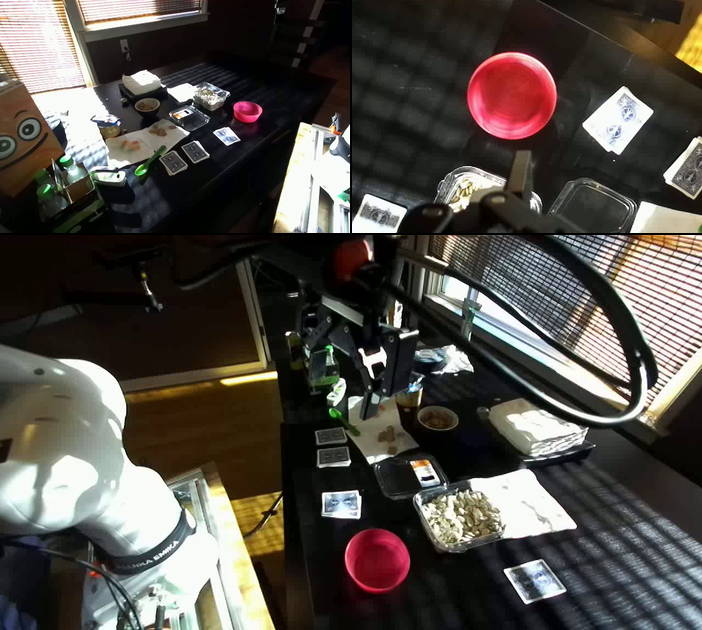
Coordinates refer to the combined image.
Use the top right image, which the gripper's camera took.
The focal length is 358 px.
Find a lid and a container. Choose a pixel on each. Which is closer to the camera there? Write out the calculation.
Lid: pixel (594, 208), depth ≈ 59.6 cm
Container: pixel (470, 169), depth ≈ 52.1 cm
Depths: 52.1 < 59.6
Closer: container
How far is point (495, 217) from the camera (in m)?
0.107
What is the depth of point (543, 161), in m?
0.568
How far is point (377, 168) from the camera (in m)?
0.545
